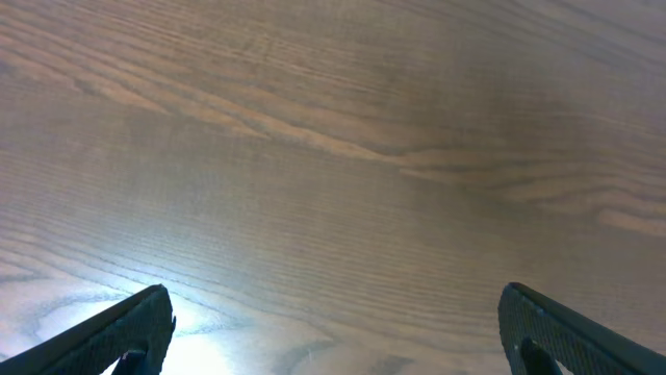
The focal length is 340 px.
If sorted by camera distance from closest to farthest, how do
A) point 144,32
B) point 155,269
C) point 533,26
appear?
point 155,269
point 144,32
point 533,26

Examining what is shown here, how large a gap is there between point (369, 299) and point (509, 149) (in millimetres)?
224

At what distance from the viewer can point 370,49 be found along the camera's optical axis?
37.9 cm

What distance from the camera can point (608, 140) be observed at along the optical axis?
386 mm

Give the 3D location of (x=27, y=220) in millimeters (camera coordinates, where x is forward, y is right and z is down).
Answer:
(320, -289, 33)

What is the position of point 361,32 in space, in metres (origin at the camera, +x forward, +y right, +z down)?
(0.381, 0.036, -0.173)

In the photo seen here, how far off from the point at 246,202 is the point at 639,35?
1.677 feet

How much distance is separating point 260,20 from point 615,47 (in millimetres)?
426

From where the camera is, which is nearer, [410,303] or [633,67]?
[410,303]

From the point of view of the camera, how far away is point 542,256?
14.04 inches

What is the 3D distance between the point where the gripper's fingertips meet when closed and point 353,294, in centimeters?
25.1

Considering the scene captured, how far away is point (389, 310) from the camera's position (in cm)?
33.4

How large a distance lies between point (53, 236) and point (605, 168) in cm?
58.3

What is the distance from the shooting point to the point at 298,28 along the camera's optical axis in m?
0.375

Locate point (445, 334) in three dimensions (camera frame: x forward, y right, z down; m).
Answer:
(0.335, 0.116, 0.149)

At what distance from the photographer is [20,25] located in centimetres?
34.9

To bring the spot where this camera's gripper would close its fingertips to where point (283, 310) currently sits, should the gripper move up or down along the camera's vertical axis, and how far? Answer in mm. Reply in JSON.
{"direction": "down", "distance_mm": 86}

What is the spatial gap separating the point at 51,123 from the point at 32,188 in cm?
6.6

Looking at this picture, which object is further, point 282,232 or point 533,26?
point 533,26

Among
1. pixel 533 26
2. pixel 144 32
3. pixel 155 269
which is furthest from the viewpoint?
pixel 533 26

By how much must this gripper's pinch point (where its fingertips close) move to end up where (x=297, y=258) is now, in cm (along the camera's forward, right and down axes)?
(24.0, -3.2, 3.7)

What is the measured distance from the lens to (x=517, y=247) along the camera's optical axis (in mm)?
356

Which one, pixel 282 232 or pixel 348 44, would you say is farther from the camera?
pixel 348 44

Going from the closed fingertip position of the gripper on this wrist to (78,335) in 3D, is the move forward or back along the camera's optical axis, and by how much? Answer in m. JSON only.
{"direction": "back", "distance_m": 0.030}

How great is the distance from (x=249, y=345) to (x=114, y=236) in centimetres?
16.6

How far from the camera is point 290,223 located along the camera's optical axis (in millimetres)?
340

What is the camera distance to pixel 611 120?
15.36 inches
